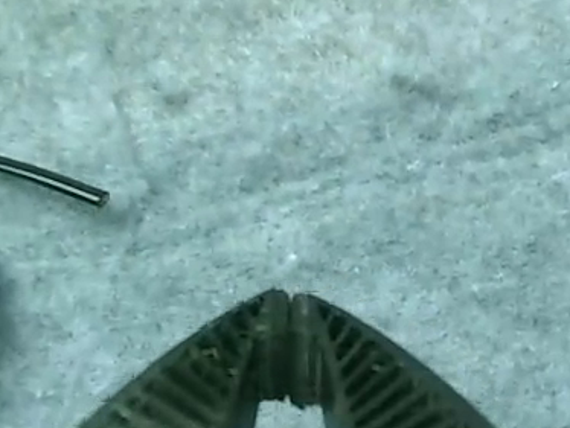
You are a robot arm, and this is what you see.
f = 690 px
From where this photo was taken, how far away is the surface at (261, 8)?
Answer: 178 mm
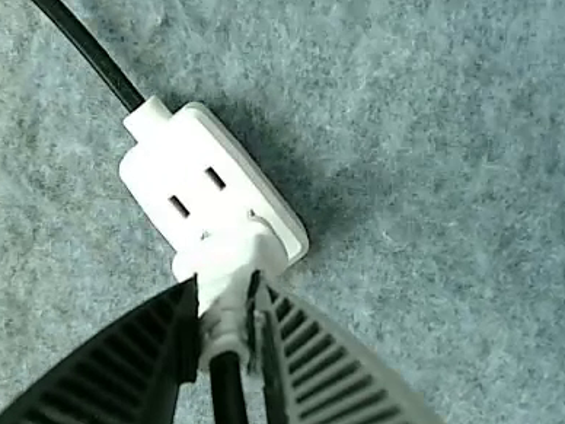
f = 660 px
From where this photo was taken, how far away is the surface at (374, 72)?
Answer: 173 mm
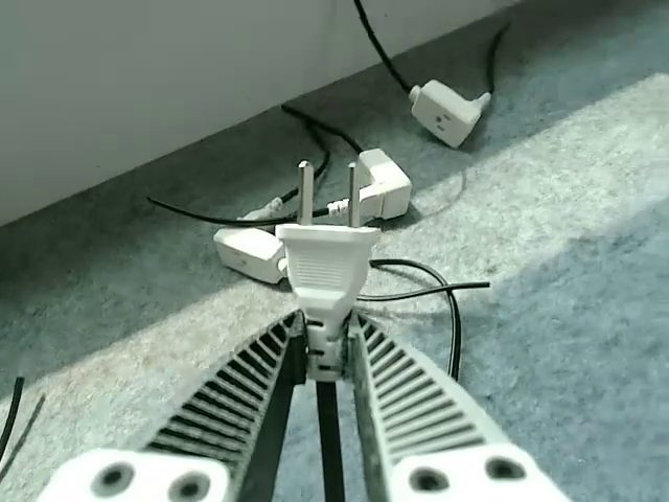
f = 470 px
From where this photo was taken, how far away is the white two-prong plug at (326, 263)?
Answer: 125 mm
